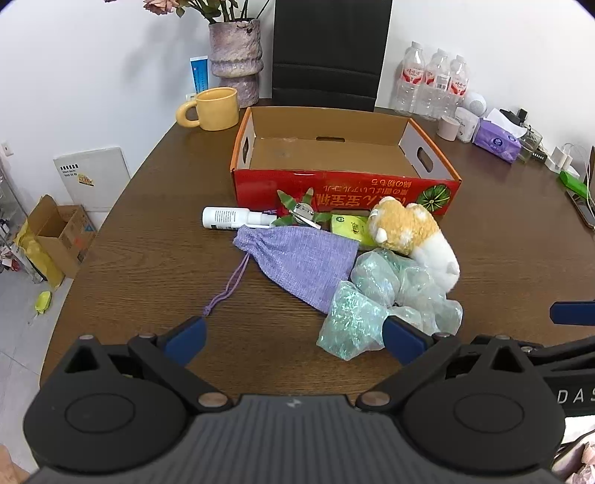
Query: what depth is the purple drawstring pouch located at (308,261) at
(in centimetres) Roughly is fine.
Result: 32 cm.
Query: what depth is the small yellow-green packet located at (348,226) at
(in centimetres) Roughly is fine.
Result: 35 cm.
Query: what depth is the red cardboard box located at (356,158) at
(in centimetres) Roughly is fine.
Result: 50 cm.
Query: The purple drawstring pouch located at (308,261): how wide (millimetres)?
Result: 75 mm.
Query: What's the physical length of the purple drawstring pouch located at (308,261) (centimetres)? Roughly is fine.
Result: 12 cm.
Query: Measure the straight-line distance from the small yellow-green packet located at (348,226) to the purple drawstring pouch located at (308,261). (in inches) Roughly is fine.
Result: 3 in.
